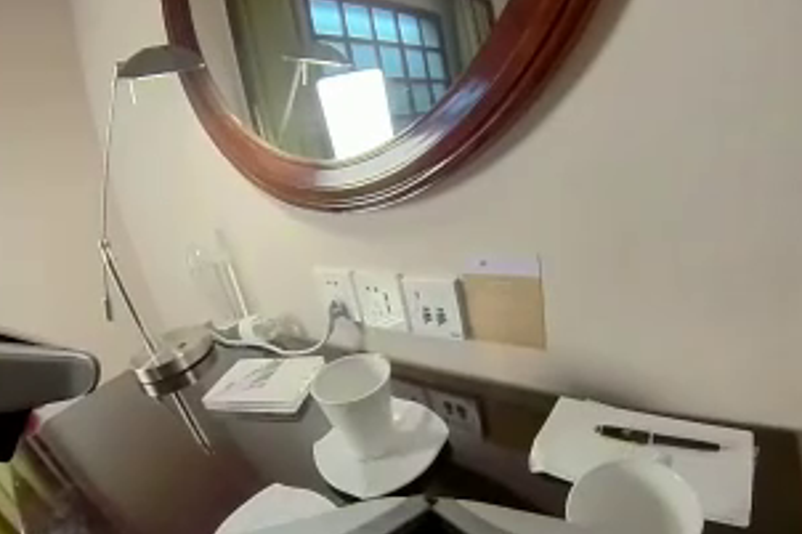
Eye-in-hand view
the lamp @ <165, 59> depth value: 40.4 cm.
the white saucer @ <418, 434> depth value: 42.9 cm.
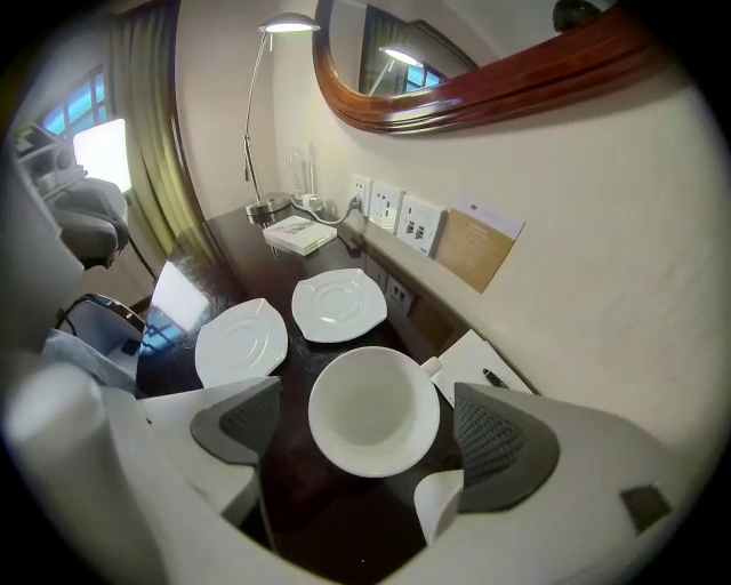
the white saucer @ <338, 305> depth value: 25.9 cm.
